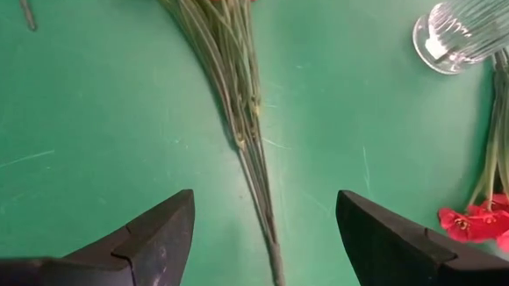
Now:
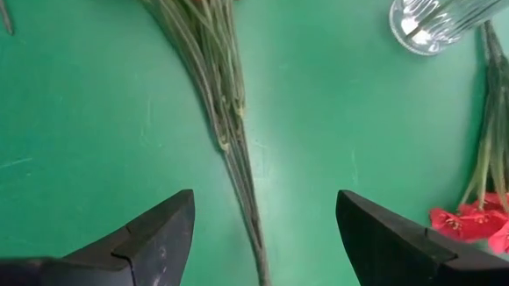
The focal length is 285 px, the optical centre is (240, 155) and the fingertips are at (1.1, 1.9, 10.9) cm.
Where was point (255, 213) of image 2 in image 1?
[270, 209]
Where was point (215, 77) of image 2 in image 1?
[232, 76]
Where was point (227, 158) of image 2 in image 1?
[242, 155]
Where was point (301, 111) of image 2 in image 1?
[315, 112]
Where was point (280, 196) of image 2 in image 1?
[293, 193]
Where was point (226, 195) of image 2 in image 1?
[240, 191]
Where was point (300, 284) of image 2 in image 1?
[314, 280]
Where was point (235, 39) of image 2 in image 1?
[252, 38]
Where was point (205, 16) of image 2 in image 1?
[223, 14]
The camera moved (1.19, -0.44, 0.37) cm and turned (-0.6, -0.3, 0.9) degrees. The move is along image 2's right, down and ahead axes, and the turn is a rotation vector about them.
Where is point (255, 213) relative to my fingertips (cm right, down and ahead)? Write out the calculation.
Match in image 1: (270, 209)
Lens distortion: small
Corrected for the turn = (270, 209) rotated by (0.6, 0.3, -0.9) degrees = (272, 205)
Parallax in x = 272 - 255 = 17 px
Pixels from centre = 272 - 240 = 32 px
Depth = (focal length * move right - pixels from centre * move ahead) / parallax = (285 * 1.19 - 32 * 0.37) / 17 = (339.15 - 11.84) / 17 = 327.31 / 17 = 19.3 cm
Right of the camera = (x - centre x) * depth / focal length = (255 - 240) * 19.3 / 285 = 1.0 cm
Down from the camera = (y - centre y) * depth / focal length = (213 - 155) * 19.3 / 285 = 3.9 cm
Offset = (right, down, depth) - fingertips = (1.0, 3.9, 19.3) - (1.1, 1.9, 10.9) = (-0.1, 2.0, 8.4) cm
Is that point where the fingertips would close? no
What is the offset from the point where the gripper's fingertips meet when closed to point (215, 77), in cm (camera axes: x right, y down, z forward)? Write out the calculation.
Match in image 1: (232, 76)
Lens distortion: small
Corrected for the turn = (232, 76) rotated by (0.6, 0.3, -0.9) degrees = (232, 73)
Parallax in x = 232 - 215 = 17 px
Pixels from centre = 232 - 240 = -8 px
Depth = (focal length * move right - pixels from centre * move ahead) / parallax = (285 * 1.19 - (-8) * 0.37) / 17 = (339.15 - (-2.96)) / 17 = 342.11 / 17 = 20.1 cm
Right of the camera = (x - centre x) * depth / focal length = (215 - 240) * 20.1 / 285 = -1.8 cm
Down from the camera = (y - centre y) * depth / focal length = (77 - 155) * 20.1 / 285 = -5.5 cm
Offset = (right, down, depth) - fingertips = (-1.8, -5.5, 20.1) - (1.1, 1.9, 10.9) = (-2.9, -7.4, 9.2) cm
Is that point where the fingertips would close? no
